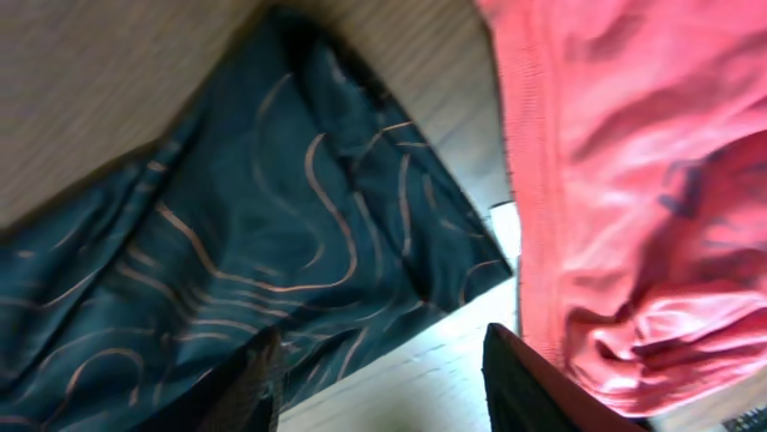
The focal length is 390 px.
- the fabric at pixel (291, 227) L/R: Left
